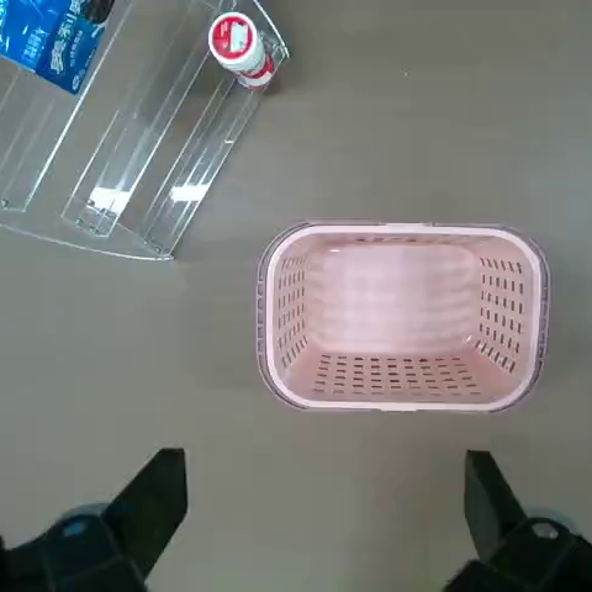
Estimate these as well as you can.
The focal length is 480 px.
### Can I get the width of the pink basket?
Options: 9.6 cm | 41.5 cm | 19.9 cm
19.9 cm

### How long is the pink basket from one end to the other?
Options: 30.1 cm | 20.8 cm
30.1 cm

### Work out how far the small red-and-white bottle is from the camera's viewpoint.
Options: 123.8 cm | 32.9 cm | 51.1 cm | 79.6 cm
51.1 cm

